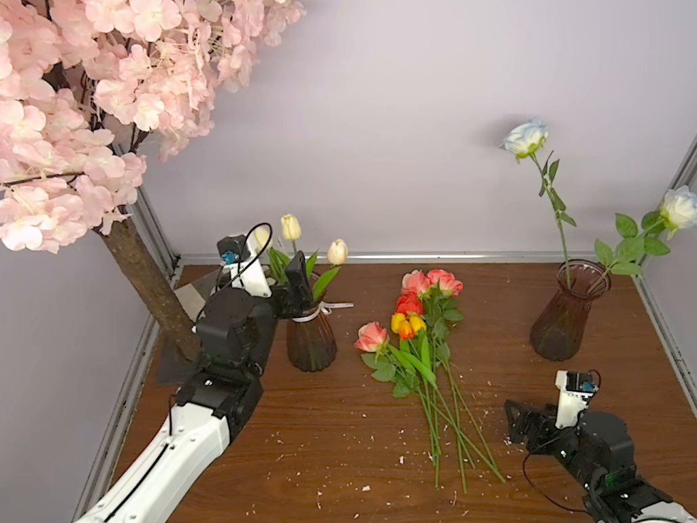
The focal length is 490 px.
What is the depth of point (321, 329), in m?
0.960
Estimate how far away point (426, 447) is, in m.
0.919
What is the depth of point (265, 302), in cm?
66.7
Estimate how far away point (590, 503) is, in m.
0.673
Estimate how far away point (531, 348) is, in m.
1.059
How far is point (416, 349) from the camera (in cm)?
102.0
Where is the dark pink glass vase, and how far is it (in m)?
(556, 334), 1.007 m
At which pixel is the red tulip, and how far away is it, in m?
(410, 304), 1.078 m
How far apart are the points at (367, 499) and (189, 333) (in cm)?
47.7
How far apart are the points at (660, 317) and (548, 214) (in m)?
0.510
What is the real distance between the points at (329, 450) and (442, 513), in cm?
23.2
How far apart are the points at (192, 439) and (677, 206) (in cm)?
80.9
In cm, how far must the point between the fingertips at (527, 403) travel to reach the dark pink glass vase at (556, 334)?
20.3
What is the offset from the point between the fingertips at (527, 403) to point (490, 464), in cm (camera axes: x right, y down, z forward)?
-6.2, 11.1, 1.2
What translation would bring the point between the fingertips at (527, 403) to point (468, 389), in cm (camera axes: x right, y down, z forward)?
-8.0, -0.2, 12.5
